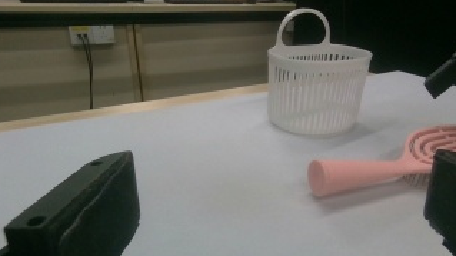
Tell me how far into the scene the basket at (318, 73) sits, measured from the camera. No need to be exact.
~34 cm
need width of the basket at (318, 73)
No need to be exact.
~12 cm
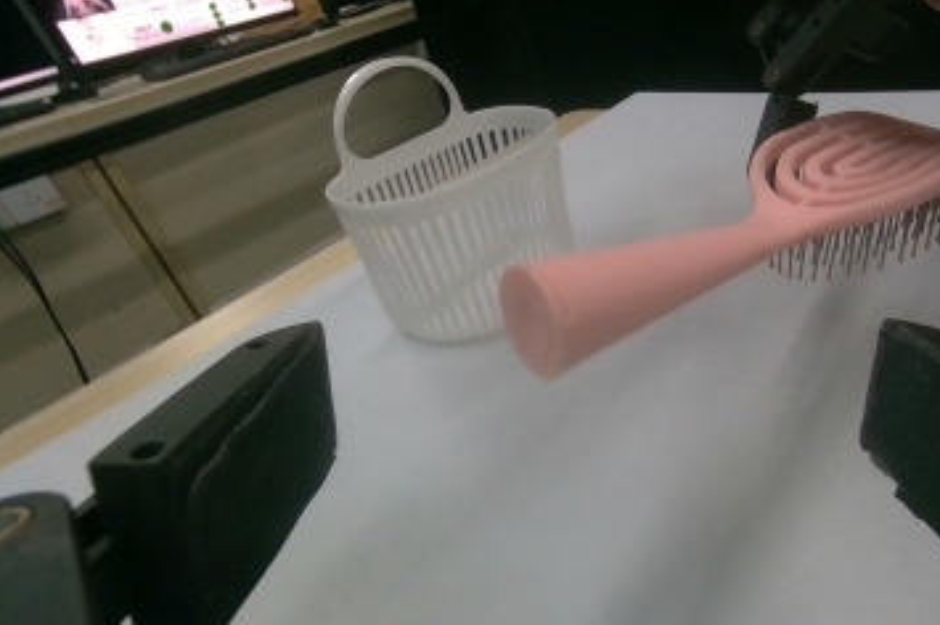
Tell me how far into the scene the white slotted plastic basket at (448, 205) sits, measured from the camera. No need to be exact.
~27 cm
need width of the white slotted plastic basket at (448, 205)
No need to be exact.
~12 cm
